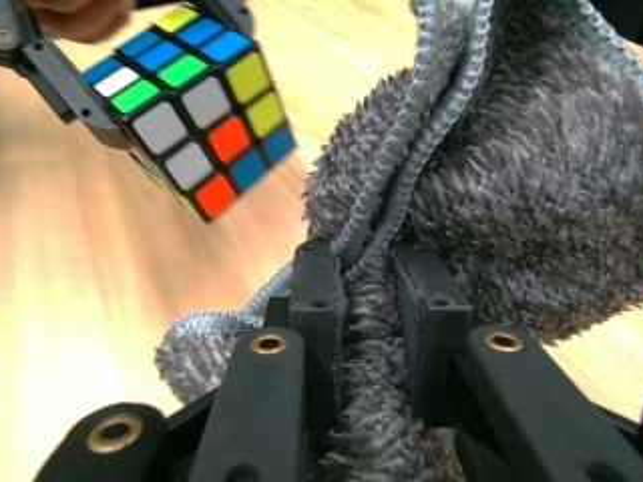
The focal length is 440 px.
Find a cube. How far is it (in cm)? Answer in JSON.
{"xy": [189, 107], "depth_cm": 15.1}
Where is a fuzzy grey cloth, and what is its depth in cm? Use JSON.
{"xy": [541, 189], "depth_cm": 8.6}
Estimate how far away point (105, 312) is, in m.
0.22
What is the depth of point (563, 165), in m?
0.08
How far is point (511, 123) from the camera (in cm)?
8.7
